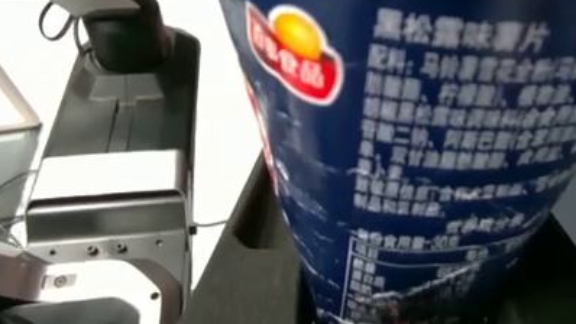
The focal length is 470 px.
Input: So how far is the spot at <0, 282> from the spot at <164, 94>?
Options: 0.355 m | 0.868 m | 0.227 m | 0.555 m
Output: 0.227 m
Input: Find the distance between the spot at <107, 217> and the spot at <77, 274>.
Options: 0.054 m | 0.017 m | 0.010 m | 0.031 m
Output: 0.054 m
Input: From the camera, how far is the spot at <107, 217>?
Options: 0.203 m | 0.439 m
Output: 0.439 m
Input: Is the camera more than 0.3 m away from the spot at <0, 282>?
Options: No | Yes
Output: Yes
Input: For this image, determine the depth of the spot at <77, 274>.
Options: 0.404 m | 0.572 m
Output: 0.404 m
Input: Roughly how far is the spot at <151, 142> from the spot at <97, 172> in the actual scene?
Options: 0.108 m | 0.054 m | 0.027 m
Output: 0.054 m
